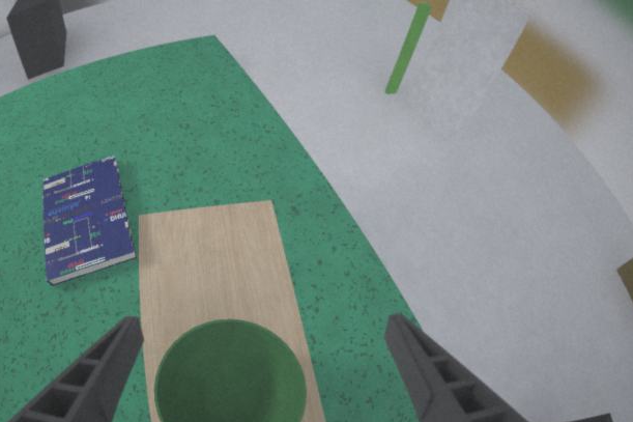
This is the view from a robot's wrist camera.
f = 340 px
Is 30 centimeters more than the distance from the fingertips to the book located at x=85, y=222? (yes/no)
No.
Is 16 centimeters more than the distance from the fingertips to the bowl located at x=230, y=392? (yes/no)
No.
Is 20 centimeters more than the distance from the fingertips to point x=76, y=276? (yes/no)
No.
